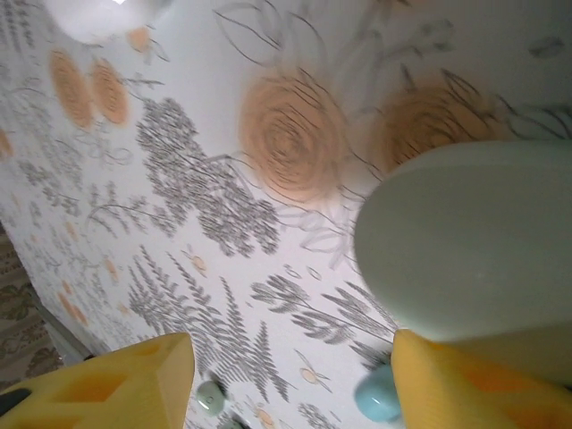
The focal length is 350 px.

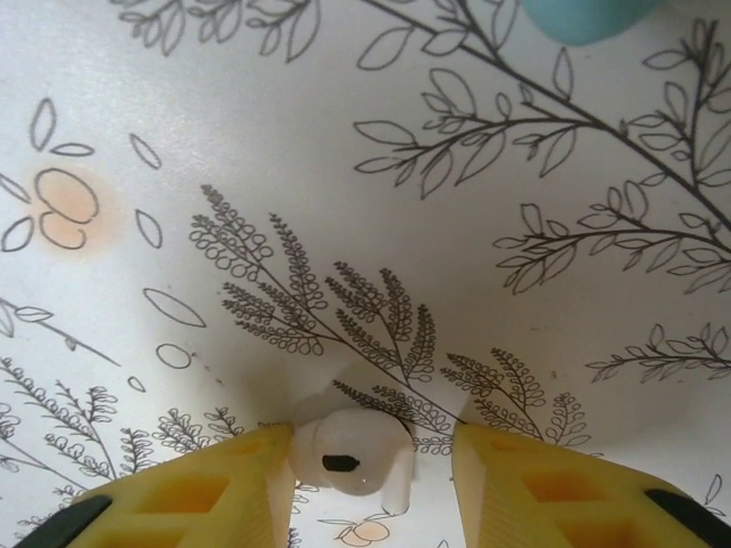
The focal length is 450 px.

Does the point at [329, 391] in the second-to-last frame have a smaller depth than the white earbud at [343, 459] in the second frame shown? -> no
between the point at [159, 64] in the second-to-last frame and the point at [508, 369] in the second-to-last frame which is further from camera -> the point at [159, 64] in the second-to-last frame
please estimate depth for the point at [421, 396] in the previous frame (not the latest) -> 7.6 cm
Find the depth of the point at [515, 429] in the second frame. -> 9.0 cm
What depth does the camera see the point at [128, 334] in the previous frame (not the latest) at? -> 30.6 cm
